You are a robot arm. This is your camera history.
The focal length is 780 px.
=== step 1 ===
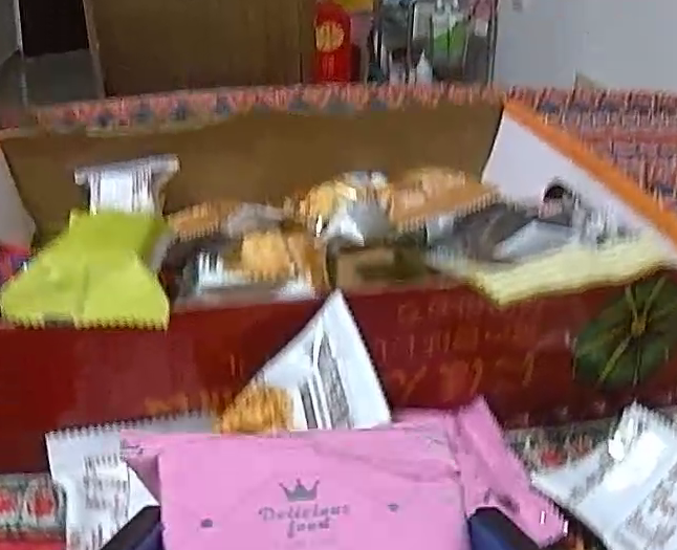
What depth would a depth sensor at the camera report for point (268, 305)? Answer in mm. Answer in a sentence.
Along the camera's viewing axis, point (268, 305) is 260mm out.
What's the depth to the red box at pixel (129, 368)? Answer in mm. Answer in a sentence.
From where the picture was taken, the red box at pixel (129, 368) is about 262mm away.
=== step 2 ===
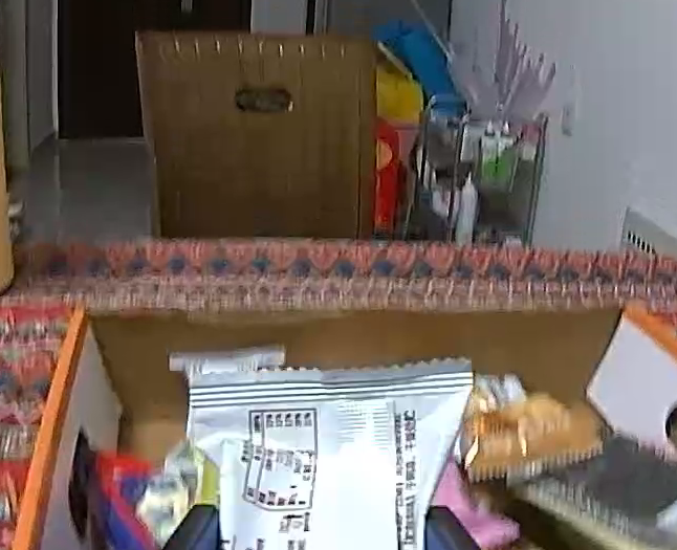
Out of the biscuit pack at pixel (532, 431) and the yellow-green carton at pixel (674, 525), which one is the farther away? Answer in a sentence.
Of the biscuit pack at pixel (532, 431) and the yellow-green carton at pixel (674, 525), the camera is farther from the biscuit pack.
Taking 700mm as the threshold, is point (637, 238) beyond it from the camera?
yep
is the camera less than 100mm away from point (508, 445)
nope
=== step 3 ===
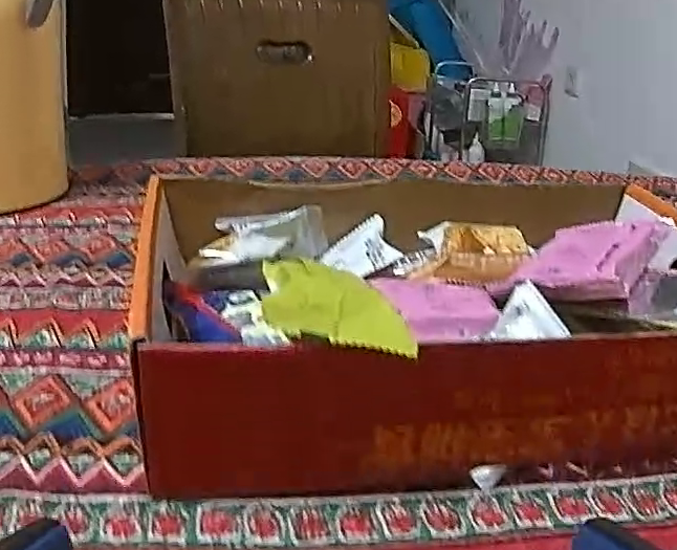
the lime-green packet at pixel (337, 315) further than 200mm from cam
yep
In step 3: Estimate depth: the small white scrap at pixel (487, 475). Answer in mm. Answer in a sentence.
The small white scrap at pixel (487, 475) sits 314mm from the camera.
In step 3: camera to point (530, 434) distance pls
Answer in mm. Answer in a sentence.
Point (530, 434) lies at roughly 311mm from the camera.
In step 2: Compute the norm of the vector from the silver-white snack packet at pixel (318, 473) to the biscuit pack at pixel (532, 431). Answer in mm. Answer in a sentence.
Going straight from the silver-white snack packet at pixel (318, 473) to the biscuit pack at pixel (532, 431) covers 210mm.
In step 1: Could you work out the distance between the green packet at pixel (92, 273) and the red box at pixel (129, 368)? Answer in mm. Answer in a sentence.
The segment joining the green packet at pixel (92, 273) and the red box at pixel (129, 368) has a length of 35mm.
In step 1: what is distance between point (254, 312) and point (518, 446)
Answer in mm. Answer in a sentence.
The straight-line distance between point (254, 312) and point (518, 446) is 122mm.
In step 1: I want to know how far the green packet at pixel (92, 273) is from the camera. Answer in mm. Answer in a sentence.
From where the picture was taken, the green packet at pixel (92, 273) is about 256mm away.
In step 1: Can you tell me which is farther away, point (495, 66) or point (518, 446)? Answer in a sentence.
Of point (495, 66) and point (518, 446), the one farther from the camera is point (495, 66).
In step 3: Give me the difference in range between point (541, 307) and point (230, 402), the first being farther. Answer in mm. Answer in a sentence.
From the camera, point (541, 307) is more distant than point (230, 402) by 65mm.
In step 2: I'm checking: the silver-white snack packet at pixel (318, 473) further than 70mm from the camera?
yep
